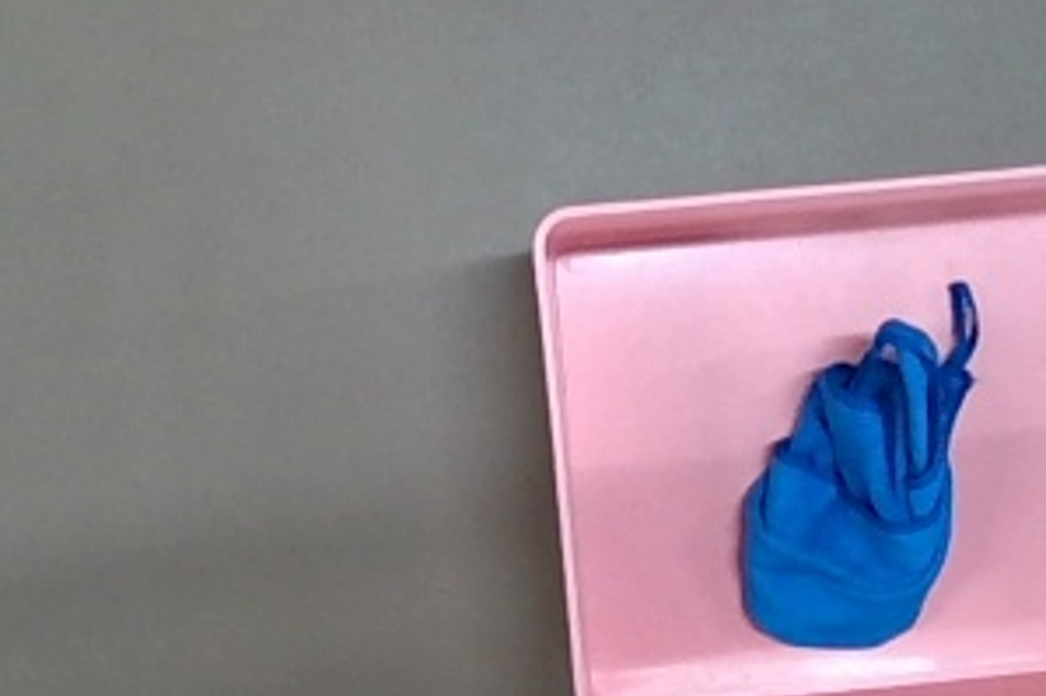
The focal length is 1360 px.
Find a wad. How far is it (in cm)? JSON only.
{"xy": [855, 519], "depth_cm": 60.2}
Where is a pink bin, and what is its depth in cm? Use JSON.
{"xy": [606, 519], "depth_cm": 62.7}
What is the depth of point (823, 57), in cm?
59.4
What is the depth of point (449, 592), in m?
0.633
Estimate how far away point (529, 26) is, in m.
0.590
